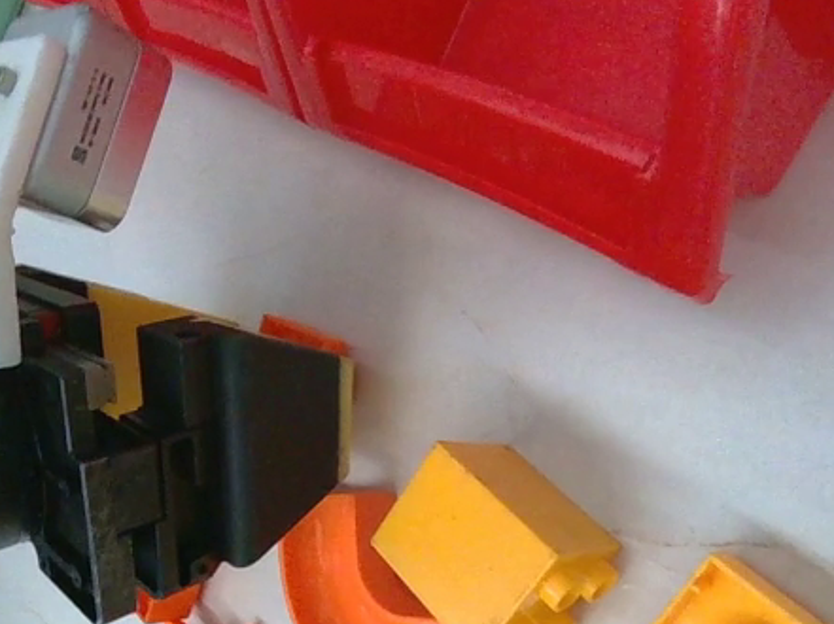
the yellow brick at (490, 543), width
Somewhere near 4.9 cm.
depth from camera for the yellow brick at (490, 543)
Maybe 15.8 cm.
